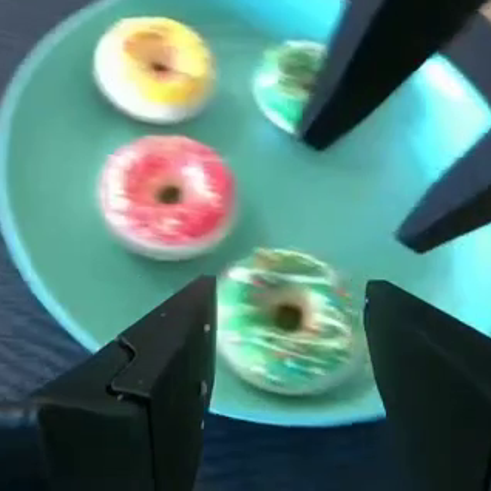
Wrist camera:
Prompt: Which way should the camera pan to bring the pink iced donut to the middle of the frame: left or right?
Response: left

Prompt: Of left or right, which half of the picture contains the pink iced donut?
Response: left

